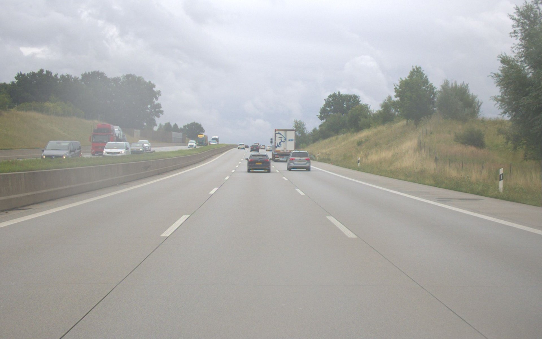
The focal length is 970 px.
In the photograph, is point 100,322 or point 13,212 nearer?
point 100,322

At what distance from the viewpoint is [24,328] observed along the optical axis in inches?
328

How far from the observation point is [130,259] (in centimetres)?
1393

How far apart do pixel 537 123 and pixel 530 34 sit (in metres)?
7.88

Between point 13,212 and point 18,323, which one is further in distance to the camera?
point 13,212

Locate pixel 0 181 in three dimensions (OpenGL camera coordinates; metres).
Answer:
(-6.85, -0.39, -24.65)

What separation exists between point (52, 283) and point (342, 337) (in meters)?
4.52

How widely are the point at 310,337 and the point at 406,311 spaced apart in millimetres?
1709

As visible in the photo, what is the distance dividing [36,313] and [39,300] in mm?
840

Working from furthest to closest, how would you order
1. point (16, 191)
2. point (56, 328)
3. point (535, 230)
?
point (16, 191) > point (535, 230) > point (56, 328)

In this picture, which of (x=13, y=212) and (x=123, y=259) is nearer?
(x=123, y=259)

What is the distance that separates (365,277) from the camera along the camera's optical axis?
12.2 meters

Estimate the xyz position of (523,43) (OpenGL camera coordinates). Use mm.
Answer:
(15944, 7616, -60614)

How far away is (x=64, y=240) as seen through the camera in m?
16.8

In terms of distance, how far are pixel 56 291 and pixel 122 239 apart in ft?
20.6

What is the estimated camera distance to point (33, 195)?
28.0 m

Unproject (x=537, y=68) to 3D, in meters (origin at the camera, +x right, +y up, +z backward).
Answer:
(15.33, 5.54, -55.39)

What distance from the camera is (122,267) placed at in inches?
507

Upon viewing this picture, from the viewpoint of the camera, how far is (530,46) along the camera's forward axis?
60.0m

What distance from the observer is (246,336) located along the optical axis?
26.5 ft

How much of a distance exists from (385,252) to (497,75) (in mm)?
42653

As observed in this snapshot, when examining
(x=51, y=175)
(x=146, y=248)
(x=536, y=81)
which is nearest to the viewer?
(x=146, y=248)

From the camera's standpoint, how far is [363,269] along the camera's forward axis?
13099 millimetres
